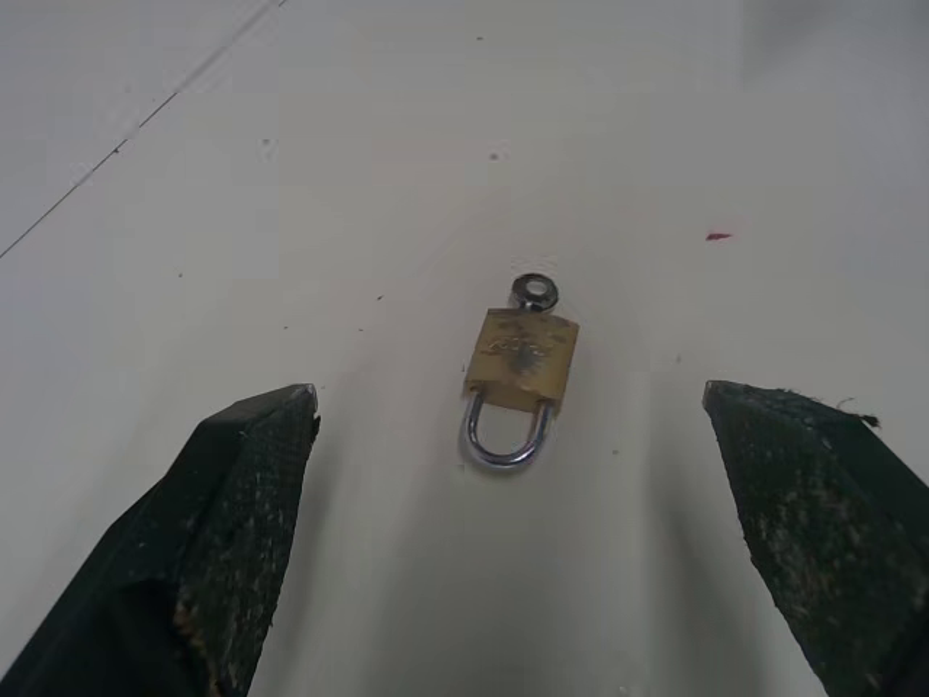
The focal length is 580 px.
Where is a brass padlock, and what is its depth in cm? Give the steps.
Pixel: (520, 362)
Edges: (473, 358), (565, 387)
Apparent size = √((565 - 473)² + (387 - 358)²) = 96 px
Real size ≈ 2.2 cm
Depth = focal length · real size / apparent size = 580 · 2.2 / 96 = 13.3 cm
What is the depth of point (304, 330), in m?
0.153
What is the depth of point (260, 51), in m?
0.245
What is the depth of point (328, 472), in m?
0.130
